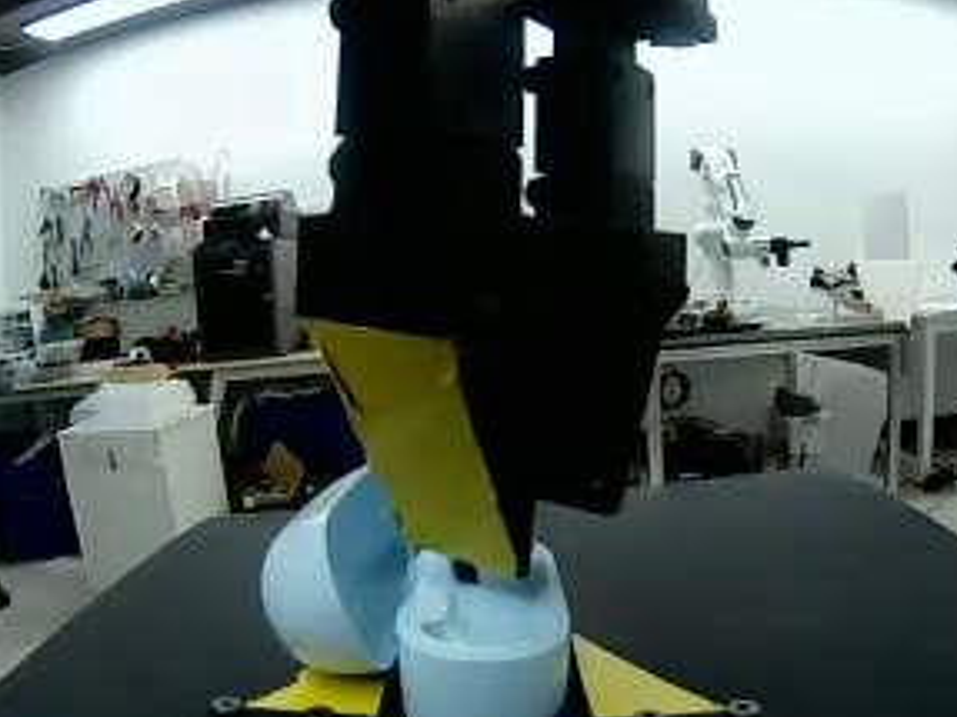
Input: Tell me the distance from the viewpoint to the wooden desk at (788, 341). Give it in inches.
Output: 86.5 inches
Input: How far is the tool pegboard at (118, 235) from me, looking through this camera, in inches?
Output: 123.7 inches
